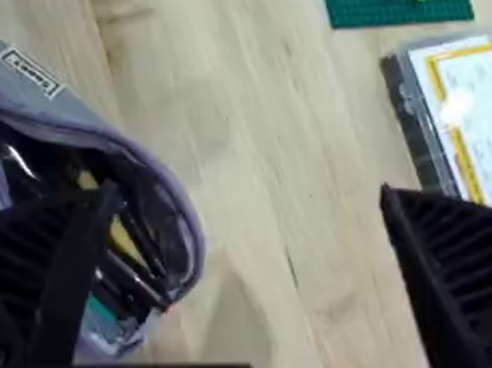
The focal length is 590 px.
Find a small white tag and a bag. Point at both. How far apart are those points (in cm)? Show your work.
Small white tag: at (8, 57), depth: about 34.2 cm
Bag: at (13, 142), depth: about 33.8 cm
Difference across the image: about 5.0 cm
Depth difference = 34.2 - 33.8 = 0.4 cm
Straight-line distance = sqrt(difference across the image^2 + depth difference^2) = sqrt(5.0^2 + 0.4^2) = 5.0 cm
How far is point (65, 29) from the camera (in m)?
0.42
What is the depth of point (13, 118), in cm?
30.5
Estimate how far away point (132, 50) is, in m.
0.43
